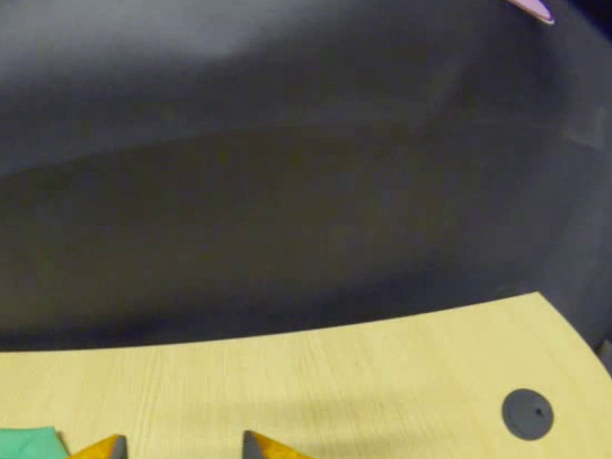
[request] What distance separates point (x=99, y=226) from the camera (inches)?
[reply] I'd estimate 8.7 inches.
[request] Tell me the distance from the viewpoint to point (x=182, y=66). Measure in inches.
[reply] 7.7 inches, roughly.
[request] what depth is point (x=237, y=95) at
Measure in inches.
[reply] I'd say 8.5 inches.
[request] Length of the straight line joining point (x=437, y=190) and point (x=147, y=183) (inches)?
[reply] Roughly 9.0 inches in a straight line.
